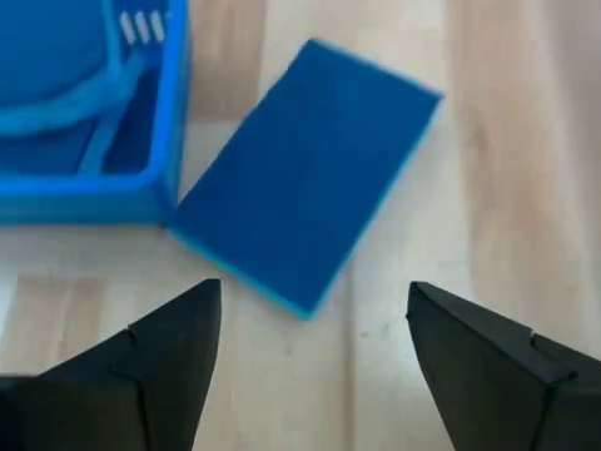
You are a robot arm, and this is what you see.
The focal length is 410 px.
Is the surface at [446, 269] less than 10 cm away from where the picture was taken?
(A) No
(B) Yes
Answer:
(A) No
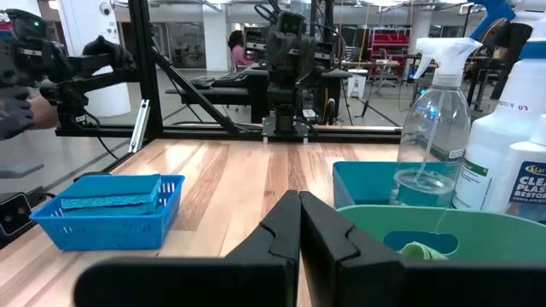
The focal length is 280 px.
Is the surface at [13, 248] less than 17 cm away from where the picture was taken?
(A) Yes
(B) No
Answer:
(B) No
